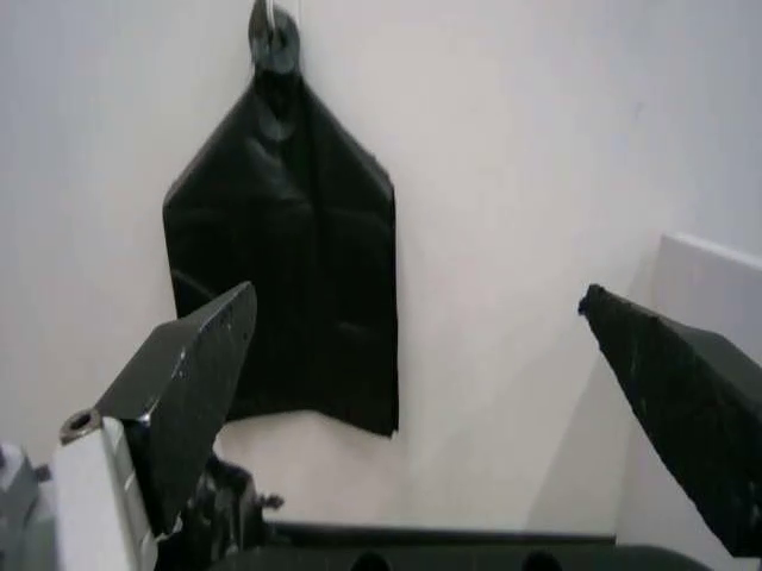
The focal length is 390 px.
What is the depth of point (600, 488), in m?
0.597
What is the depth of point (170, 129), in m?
0.517
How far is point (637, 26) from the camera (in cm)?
46.2
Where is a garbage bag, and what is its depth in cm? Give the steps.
Position in the image: (281, 207)
Endpoints: (165, 225), (394, 221)
Size in pixels = √((394 − 165)² + (225 − 221)²) = 229 px
Physical size ≈ 29.7 cm
Depth = focal length × physical size / size in pixels = 390 × 29.7 / 229 = 50.6 cm
